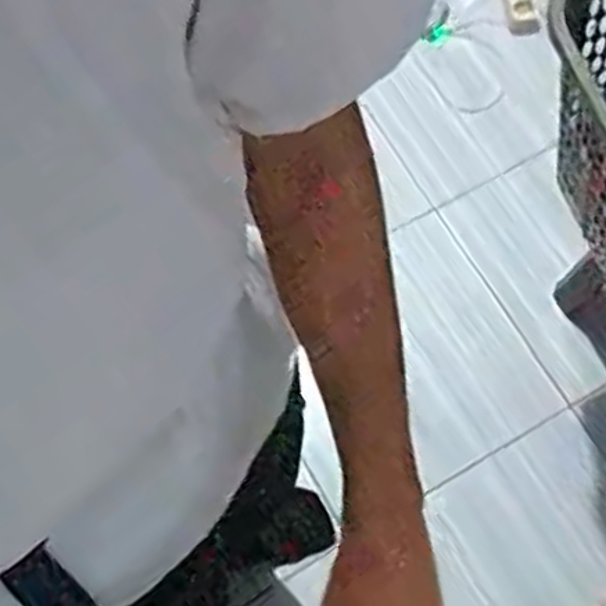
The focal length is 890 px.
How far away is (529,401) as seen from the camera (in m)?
1.400

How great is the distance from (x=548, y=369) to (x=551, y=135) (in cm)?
40.3

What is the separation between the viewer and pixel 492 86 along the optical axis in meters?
1.550

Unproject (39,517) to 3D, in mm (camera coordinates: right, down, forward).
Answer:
(-123, 101, 437)

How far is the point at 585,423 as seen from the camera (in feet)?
4.442

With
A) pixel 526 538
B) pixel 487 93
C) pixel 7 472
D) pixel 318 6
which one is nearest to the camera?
pixel 318 6

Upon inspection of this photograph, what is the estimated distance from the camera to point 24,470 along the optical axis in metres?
0.428

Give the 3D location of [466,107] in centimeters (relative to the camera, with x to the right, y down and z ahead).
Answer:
(29.0, -34.7, 155.0)

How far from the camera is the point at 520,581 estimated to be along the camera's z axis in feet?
4.220

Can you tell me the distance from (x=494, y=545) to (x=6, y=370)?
105.0 cm

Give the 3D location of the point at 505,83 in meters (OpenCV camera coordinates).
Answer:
(0.360, -0.390, 1.548)

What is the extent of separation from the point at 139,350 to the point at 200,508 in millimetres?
142

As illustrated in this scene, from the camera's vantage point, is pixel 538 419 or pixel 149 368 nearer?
pixel 149 368

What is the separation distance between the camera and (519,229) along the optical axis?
1480 millimetres

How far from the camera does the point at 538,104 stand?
151.4 centimetres

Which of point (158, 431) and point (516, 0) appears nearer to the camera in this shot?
point (158, 431)

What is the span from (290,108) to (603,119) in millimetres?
414

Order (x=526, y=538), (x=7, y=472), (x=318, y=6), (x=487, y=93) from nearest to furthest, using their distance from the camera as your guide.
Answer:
(x=318, y=6), (x=7, y=472), (x=526, y=538), (x=487, y=93)

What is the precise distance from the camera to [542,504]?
133.0cm

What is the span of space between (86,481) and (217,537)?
127 mm

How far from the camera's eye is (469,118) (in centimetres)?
154.4

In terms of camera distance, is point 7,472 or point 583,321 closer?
point 7,472

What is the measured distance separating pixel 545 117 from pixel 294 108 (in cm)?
121.4
